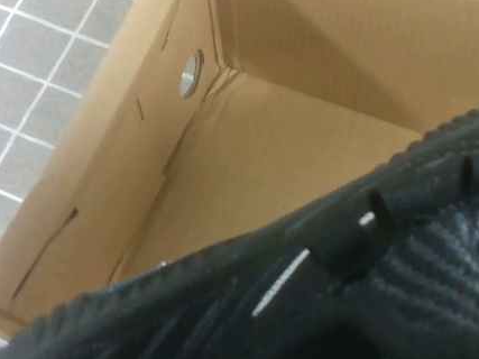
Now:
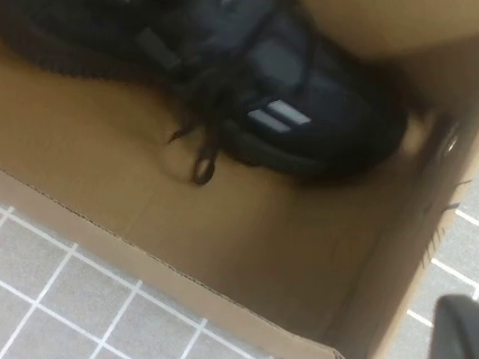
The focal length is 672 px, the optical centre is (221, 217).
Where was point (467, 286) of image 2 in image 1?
out of view
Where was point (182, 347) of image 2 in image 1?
out of view
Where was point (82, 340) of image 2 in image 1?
out of view
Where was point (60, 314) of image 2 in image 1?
out of view
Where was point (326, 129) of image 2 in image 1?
out of view
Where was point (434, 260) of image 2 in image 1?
out of view
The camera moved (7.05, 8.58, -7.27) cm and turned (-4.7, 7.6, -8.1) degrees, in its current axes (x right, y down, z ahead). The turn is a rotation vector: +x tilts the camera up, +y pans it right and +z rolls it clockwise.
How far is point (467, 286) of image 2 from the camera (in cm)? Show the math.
In image 1: out of view, so can't triangulate
Depth ≈ 44.8 cm
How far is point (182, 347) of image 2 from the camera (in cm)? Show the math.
In image 1: out of view, so can't triangulate
Depth ≈ 42.5 cm
